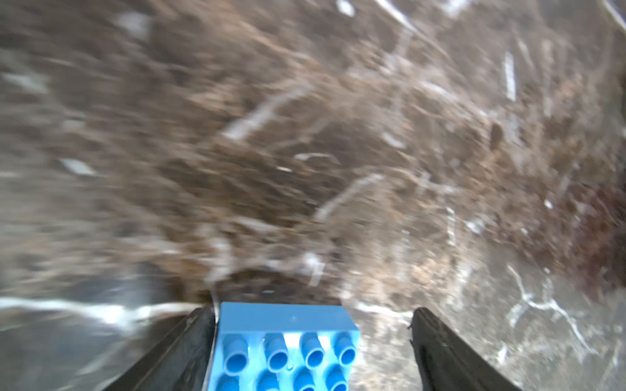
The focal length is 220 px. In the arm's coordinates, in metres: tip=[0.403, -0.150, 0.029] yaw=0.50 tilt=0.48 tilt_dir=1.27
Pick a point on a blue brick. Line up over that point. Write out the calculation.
Blue brick: pixel (284, 345)
Spot straight below the gripper: (301, 303)
Offset right in the picture ~ -0.013 m
Offset up in the picture ~ -0.004 m
Picture right, in the arm's axes = (cos(yaw), sin(yaw)) = (cos(0.50), sin(0.50)) = (0.878, 0.479)
Picture up, in the arm's axes = (-sin(yaw), cos(yaw)) = (-0.479, 0.878)
Move = offset right * picture right + offset up * picture up = -0.013 * (0.878, 0.479) + (-0.004) * (-0.479, 0.878) = (-0.009, -0.010) m
Goal = tip + move = (0.403, -0.150) + (-0.009, -0.010) = (0.394, -0.160) m
Length of the move = sqrt((-0.009)**2 + (-0.010)**2) = 0.013 m
Already lined up (within 0.02 m)? 0.013 < 0.02, so yes
